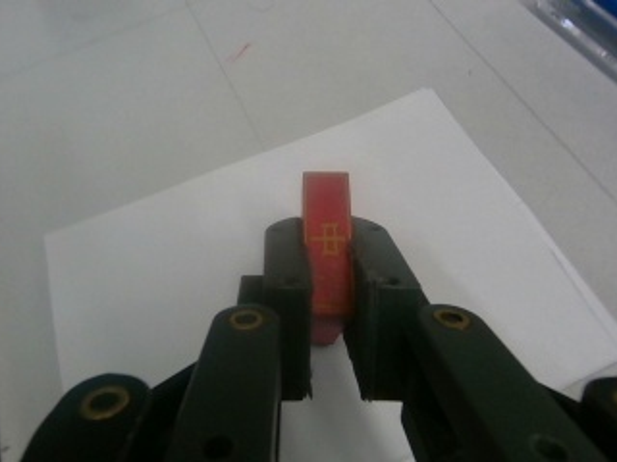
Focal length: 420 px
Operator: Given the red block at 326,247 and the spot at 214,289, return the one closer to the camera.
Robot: red block at 326,247
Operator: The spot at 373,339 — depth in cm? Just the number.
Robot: 7.7
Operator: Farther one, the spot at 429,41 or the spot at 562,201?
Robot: spot at 429,41
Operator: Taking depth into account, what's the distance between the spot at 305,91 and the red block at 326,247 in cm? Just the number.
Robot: 9.0
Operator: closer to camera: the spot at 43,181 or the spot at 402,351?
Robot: spot at 402,351
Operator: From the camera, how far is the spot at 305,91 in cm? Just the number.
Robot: 16.3
